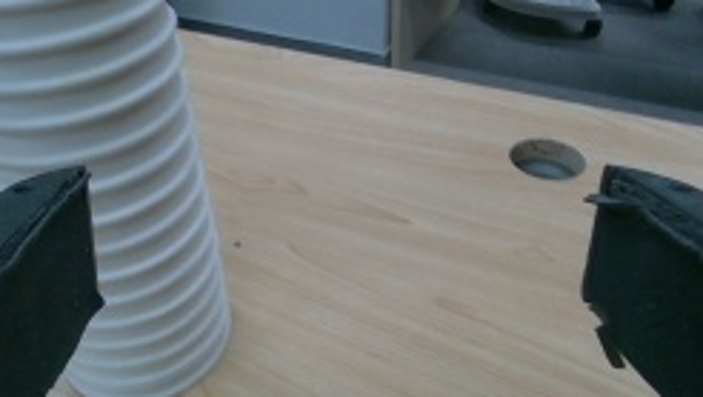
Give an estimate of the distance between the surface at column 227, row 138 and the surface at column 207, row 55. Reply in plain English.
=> The distance separating the surface at column 227, row 138 and the surface at column 207, row 55 is roughly 0.152 m.
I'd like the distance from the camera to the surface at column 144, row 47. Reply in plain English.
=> The depth of the surface at column 144, row 47 is 0.201 m.
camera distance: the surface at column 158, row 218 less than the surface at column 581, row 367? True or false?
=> True
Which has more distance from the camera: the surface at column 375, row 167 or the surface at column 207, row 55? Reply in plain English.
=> Given the surface at column 207, row 55 and the surface at column 375, row 167, the farther one from the lens is the surface at column 207, row 55.
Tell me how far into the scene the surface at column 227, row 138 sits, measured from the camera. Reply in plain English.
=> The image puts the surface at column 227, row 138 at a depth of 0.464 m.
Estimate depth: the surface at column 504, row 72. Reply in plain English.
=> Relative to the camera, the surface at column 504, row 72 sits at a depth of 1.750 m.
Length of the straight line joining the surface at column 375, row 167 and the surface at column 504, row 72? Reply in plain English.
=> The distance of the surface at column 375, row 167 from the surface at column 504, row 72 is about 1.413 m.
